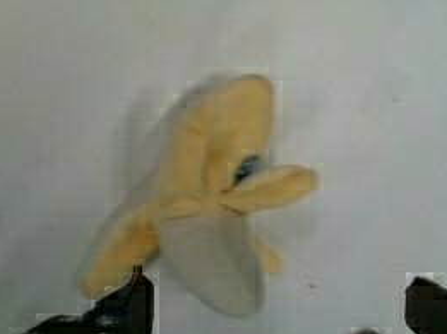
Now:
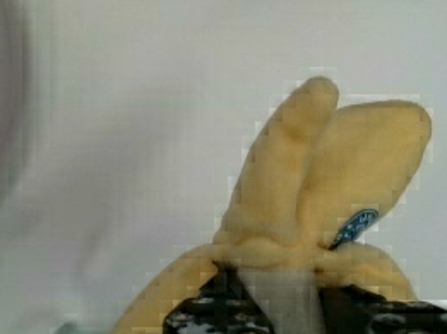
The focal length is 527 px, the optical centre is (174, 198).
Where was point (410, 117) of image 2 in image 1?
moved
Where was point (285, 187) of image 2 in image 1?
moved
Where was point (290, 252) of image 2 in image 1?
moved
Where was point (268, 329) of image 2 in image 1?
on the gripper
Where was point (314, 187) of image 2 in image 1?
moved
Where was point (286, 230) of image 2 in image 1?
moved
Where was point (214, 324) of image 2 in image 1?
on the gripper
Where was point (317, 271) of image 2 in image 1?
moved
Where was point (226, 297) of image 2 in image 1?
on the gripper
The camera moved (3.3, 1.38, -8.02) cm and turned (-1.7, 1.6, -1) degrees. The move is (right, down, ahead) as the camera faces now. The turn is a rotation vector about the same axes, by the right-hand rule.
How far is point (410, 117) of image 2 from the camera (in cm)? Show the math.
Same point in image 1: it moved, so can't triangulate
Depth by eye ≈ 17.6 cm
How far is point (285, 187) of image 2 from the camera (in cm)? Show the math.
Same point in image 1: it moved, so can't triangulate
Depth by eye ≈ 16.6 cm
